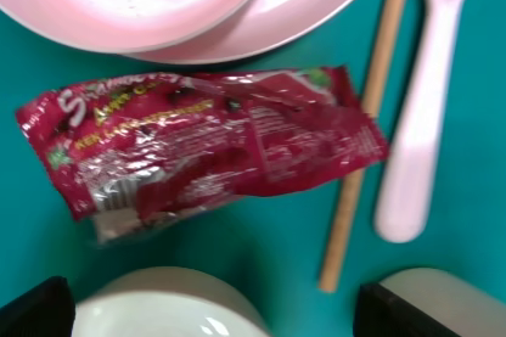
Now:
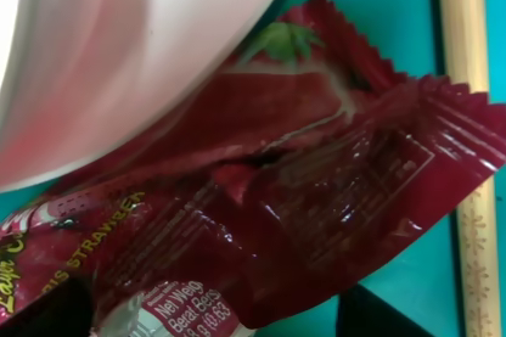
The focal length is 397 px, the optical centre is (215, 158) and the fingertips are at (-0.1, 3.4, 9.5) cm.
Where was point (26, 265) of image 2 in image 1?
[130, 104]
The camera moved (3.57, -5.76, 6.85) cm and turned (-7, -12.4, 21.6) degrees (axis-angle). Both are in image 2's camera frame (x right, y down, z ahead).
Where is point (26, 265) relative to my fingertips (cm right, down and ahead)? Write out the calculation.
In image 1: (130, 104)
Lens distortion: small
With the camera's turn undone = (130, 104) rotated by (7, 12.4, -21.6) degrees = (192, 76)
Disparity in y = 76 - 265 = -189 px
Pixels from centre = 76 - 158 = -82 px
Depth = (focal length · move down - pixels from centre · move ahead) / disparity = (397 · (-5.76) - (-82) · 6.85) / (-189) = (-2286.72 - (-561.7)) / (-189) = -1725.02 / (-189) = 9.1 cm
Right of the camera = (x - centre x) · depth / focal length = (26 - 215) · 9.1 / 397 = -4.3 cm
Down from the camera = (y - centre y) · depth / focal length = (265 - 158) · 9.1 / 397 = 2.5 cm
Offset = (right, down, depth) - fingertips = (-4.3, 2.5, 9.1) - (-0.1, 3.4, 9.5) = (-4.2, -0.9, -0.4) cm
If I closed now, would that point be between the fingertips? maybe
